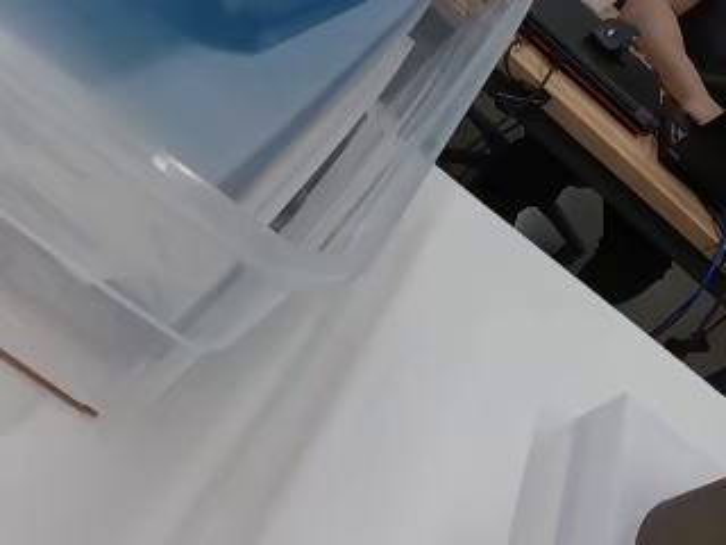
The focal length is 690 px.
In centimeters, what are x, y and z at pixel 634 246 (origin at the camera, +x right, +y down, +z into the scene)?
(64.2, -6.4, 166.4)

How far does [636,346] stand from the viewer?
0.634 meters

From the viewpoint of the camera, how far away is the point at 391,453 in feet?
1.391

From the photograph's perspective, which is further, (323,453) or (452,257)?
(452,257)

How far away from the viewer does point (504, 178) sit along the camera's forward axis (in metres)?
1.597

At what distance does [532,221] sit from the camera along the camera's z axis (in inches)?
90.05

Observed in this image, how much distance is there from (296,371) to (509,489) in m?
0.166

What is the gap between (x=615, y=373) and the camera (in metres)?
0.594

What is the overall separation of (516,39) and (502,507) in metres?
0.818

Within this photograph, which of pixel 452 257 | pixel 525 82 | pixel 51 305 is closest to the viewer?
pixel 51 305

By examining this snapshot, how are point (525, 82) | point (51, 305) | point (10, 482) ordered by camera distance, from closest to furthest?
point (10, 482)
point (51, 305)
point (525, 82)

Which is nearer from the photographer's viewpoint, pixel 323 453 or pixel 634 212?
pixel 323 453

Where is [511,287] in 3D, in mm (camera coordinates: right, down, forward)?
(122, 12, 580)

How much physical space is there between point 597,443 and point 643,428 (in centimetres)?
3.3

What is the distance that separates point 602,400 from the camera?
56.3cm

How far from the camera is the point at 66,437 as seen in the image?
1.081ft

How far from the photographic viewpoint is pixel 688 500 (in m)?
0.413

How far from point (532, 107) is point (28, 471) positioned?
0.921 m

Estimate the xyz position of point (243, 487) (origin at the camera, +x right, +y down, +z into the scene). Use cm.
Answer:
(-6.4, 11.2, 36.2)

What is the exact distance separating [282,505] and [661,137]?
101.5 centimetres

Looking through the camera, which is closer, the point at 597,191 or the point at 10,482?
the point at 10,482

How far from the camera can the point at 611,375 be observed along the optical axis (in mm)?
589

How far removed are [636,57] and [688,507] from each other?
1044 millimetres
